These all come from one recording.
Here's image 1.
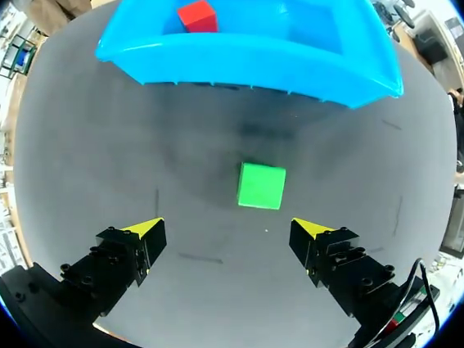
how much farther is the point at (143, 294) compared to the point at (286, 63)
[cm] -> 7.4 cm.
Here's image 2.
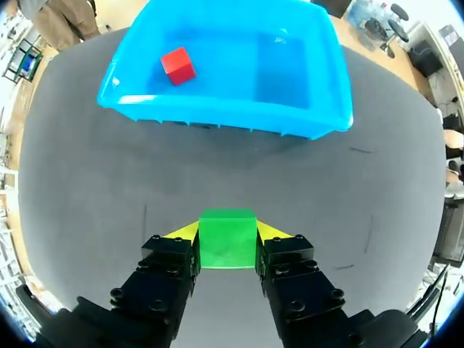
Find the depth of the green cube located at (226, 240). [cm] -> 10.0 cm.
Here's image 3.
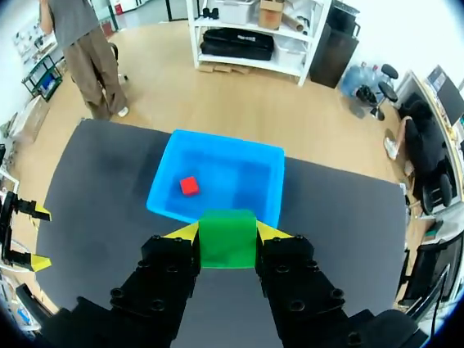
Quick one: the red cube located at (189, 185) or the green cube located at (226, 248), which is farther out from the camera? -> The red cube.
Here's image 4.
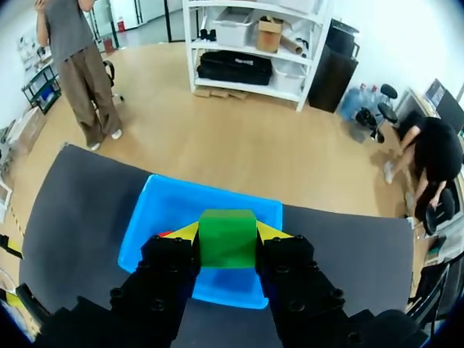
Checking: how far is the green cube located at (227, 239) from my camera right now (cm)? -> 10.0 cm.
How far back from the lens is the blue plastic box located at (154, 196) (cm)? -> 28.8 cm.
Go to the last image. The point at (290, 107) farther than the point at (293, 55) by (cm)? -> 49.4 cm.
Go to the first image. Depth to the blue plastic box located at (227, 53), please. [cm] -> 8.3 cm.
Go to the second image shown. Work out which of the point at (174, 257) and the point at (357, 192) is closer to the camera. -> The point at (174, 257).
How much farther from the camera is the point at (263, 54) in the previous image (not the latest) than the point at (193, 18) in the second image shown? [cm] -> 116.2 cm.
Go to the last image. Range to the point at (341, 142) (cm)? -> 139.5 cm.
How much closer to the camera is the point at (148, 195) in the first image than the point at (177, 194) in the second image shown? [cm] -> 3.5 cm.
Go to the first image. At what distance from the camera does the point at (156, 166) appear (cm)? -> 14.8 cm.
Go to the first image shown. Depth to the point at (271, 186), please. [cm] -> 11.8 cm.
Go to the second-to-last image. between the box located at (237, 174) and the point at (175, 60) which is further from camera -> The point at (175, 60).
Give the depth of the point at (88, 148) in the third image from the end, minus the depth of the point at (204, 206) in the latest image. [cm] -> -12.3 cm.
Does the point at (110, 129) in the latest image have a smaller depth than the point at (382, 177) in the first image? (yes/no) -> No.
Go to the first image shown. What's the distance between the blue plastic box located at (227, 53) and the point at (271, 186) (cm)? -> 9.1 cm.
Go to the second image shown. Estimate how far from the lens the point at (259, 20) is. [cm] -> 15.6 cm.
